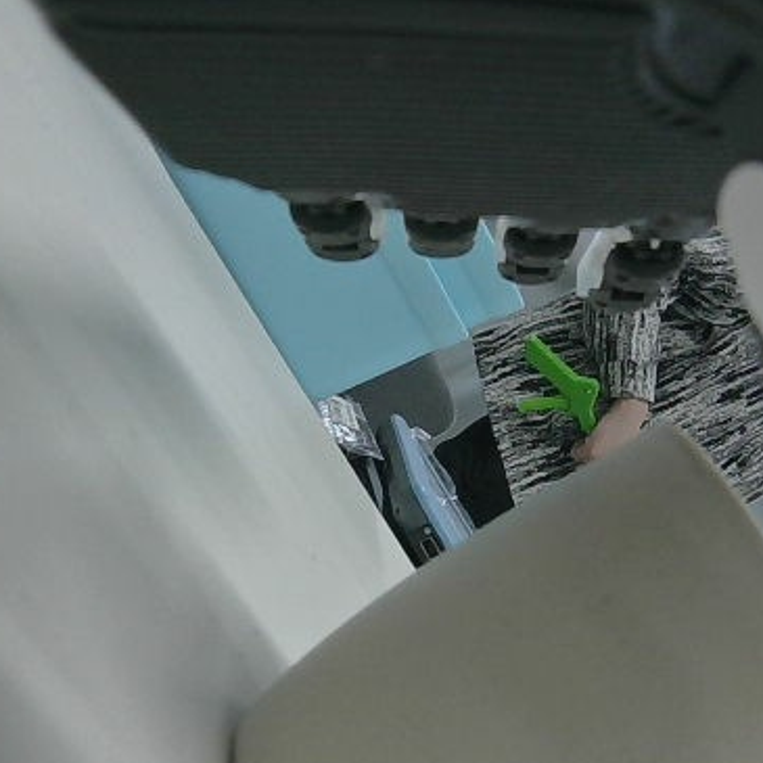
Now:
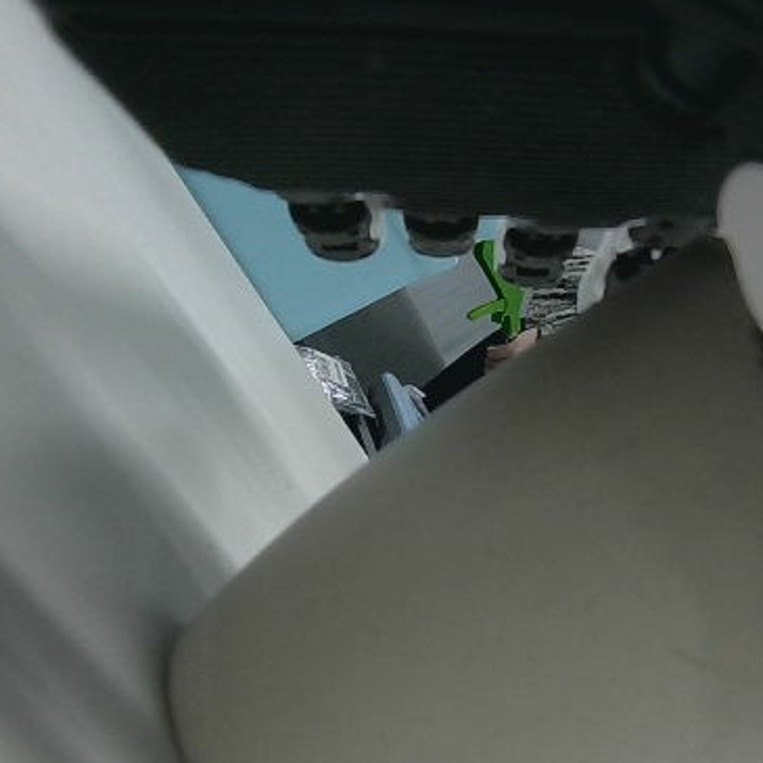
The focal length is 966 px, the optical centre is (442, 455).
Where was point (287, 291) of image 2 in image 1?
[311, 358]
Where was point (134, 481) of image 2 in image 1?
[198, 580]
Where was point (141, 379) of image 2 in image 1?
[198, 479]
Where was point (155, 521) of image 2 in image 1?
[215, 615]
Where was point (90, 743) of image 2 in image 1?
out of view
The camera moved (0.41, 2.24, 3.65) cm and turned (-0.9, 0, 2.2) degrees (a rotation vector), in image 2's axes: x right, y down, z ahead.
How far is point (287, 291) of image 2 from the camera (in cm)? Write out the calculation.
In image 1: (311, 358)
Lens distortion: small
With the camera's turn undone = (311, 358) rotated by (0.9, 0, -2.2) degrees = (307, 348)
Parallax in y = 348 - 291 = 57 px
Pixels from centre = 348 - 455 = -107 px
Depth = (focal length * move down - pixels from centre * move ahead) / parallax = (966 * 2.24 - (-107) * 3.65) / 57 = (2163.84 - (-390.55)) / 57 = 2554.39 / 57 = 44.8 cm
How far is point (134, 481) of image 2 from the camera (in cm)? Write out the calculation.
In image 1: (198, 580)
Lens distortion: small
With the camera's turn undone = (198, 580) rotated by (0.9, 0, -2.2) degrees = (203, 574)
Parallax in y = 574 - 481 = 93 px
Pixels from centre = 574 - 455 = 119 px
Depth = (focal length * move down - pixels from centre * move ahead) / parallax = (966 * 2.24 - 119 * 3.65) / 93 = (2163.84 - 434.35) / 93 = 1729.49 / 93 = 18.6 cm
